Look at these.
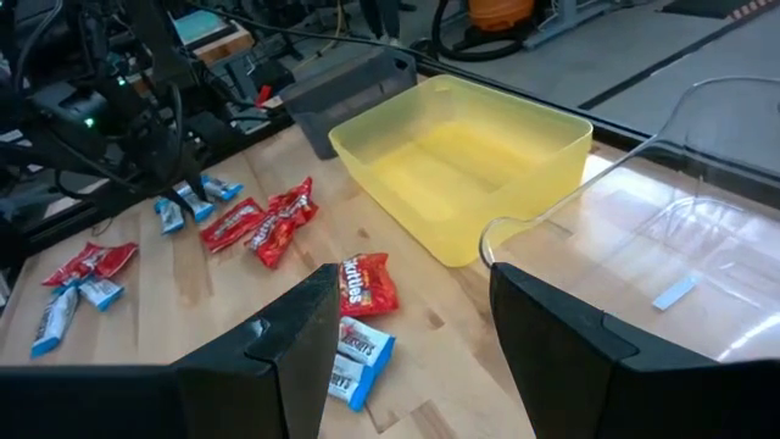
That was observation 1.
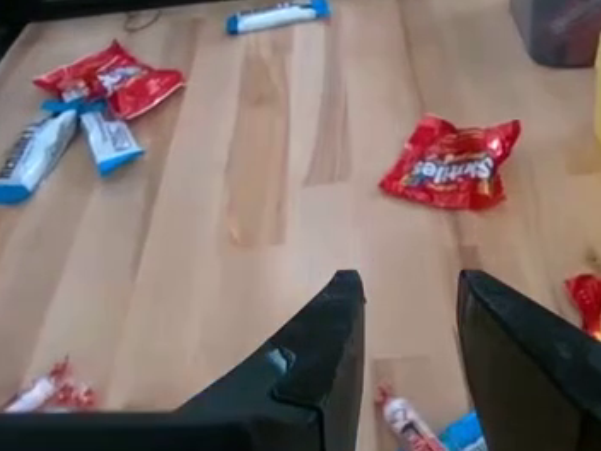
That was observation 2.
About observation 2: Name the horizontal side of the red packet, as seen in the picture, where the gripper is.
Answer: left
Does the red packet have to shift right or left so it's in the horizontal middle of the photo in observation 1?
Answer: right
